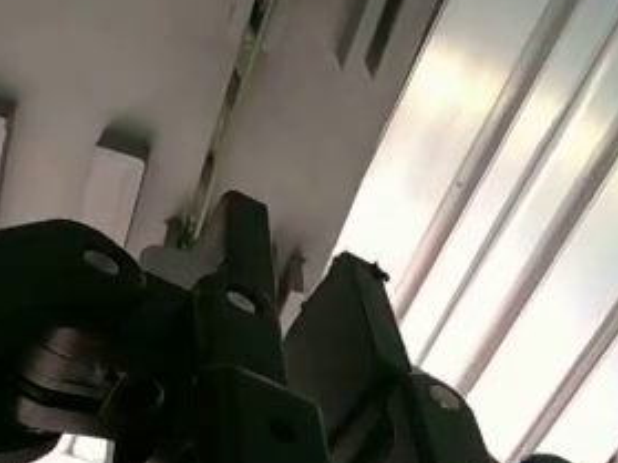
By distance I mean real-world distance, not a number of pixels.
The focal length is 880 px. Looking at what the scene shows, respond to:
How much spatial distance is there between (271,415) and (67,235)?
1.56 inches

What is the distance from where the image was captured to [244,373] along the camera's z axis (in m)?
0.097

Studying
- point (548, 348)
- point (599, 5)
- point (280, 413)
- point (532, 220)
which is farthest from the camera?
point (548, 348)

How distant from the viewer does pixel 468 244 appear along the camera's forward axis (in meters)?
0.329

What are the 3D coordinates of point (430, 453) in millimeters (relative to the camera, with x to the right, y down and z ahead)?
(15, 28, 111)

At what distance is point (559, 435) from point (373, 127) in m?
0.161

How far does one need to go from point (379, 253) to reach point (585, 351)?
3.68 inches

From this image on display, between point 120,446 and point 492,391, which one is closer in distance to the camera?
point 120,446

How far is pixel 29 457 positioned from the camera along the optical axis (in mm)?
104

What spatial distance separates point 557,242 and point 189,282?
0.751ft

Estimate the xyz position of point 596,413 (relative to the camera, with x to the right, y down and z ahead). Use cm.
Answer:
(11.8, 7.5, 36.5)

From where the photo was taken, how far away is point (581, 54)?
0.298 m

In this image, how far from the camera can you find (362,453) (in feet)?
0.408

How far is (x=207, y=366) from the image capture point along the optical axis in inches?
3.94

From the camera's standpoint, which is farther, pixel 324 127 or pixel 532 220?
pixel 532 220

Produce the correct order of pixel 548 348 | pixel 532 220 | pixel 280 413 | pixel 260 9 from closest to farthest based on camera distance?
pixel 280 413 < pixel 260 9 < pixel 532 220 < pixel 548 348

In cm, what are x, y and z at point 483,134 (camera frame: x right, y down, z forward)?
(5.9, -3.3, 31.0)

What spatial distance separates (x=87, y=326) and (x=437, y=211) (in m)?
0.231

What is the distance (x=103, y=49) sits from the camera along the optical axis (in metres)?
0.284

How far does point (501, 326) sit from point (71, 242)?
0.257 meters

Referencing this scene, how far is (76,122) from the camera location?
294 mm

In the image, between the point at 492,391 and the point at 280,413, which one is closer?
the point at 280,413

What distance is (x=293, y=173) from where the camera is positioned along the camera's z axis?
1.005ft
